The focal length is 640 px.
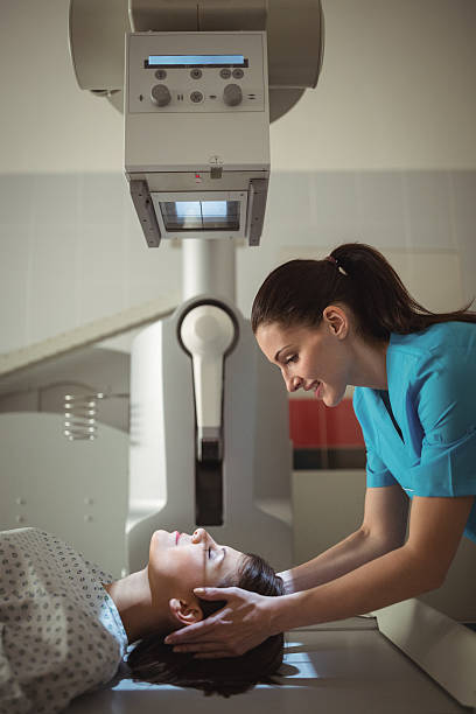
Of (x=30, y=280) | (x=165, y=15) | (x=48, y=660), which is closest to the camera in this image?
(x=48, y=660)

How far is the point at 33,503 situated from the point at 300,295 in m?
1.30

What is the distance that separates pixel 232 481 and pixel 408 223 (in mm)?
1609

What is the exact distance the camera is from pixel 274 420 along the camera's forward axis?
1.66 meters

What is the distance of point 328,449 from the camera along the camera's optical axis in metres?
2.50

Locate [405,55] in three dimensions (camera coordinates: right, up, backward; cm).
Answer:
(74, 133, -281)

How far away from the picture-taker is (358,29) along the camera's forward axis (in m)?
2.79

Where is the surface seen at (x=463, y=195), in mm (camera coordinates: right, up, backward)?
(968, 693, -2730)

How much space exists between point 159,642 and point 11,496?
1.01 metres

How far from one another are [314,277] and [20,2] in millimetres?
2281

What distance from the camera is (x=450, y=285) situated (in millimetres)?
2639

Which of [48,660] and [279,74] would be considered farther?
[279,74]

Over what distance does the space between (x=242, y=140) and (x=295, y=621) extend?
836mm

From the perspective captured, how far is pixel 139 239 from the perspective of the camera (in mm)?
2656

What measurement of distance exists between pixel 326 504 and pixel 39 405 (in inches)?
45.9

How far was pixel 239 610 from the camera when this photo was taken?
3.68 ft

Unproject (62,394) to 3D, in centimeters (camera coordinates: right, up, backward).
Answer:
(-68, -15, -246)

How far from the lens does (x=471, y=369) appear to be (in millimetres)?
1103

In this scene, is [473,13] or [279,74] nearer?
[279,74]

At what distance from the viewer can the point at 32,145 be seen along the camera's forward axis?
273 cm

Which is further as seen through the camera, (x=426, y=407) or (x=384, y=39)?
(x=384, y=39)

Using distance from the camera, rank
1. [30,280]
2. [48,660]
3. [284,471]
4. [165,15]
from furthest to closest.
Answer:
[30,280]
[284,471]
[165,15]
[48,660]

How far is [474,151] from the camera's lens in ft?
9.06
